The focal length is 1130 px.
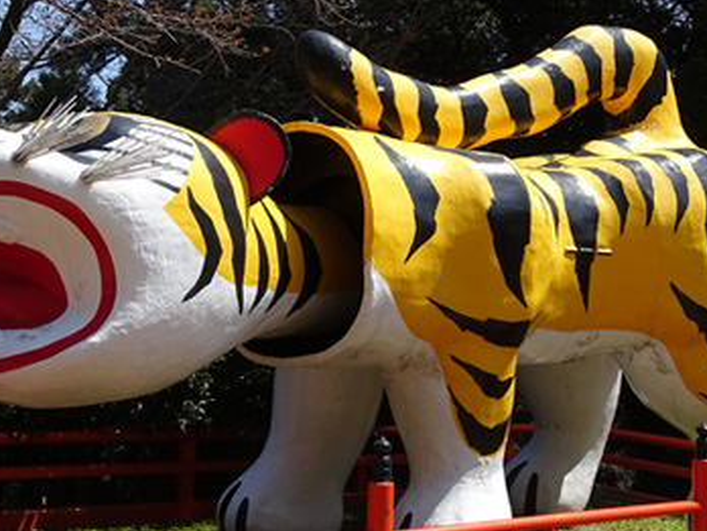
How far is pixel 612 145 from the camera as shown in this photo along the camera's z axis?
22.9 feet

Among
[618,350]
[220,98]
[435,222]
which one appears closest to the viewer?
[435,222]

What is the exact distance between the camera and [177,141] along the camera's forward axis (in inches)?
188

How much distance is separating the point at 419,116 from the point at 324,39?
686 mm

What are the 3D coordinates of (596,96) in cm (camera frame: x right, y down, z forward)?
(146, -102, 681)

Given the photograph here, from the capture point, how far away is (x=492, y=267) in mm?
5641

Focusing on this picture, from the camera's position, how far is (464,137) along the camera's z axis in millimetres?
6071

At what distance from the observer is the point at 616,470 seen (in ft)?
44.0

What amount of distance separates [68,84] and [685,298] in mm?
10190

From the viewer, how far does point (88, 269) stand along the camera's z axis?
174 inches

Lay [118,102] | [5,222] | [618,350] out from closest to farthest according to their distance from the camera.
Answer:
[5,222], [618,350], [118,102]

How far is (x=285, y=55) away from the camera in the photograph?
12.1 meters

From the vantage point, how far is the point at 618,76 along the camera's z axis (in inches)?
272

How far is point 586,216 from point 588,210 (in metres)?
0.05

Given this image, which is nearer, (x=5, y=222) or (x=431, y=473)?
(x=5, y=222)

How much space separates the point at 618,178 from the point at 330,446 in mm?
2231

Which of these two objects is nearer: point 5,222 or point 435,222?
point 5,222

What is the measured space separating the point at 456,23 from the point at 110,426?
308 inches

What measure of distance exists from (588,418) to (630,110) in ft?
6.71

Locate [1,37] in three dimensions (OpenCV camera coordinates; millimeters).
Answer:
(-2835, -1830, 8977)

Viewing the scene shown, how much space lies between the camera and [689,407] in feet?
22.4

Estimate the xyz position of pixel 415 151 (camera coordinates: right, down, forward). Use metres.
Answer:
(0.31, -0.56, 5.59)

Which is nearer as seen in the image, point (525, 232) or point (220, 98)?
point (525, 232)
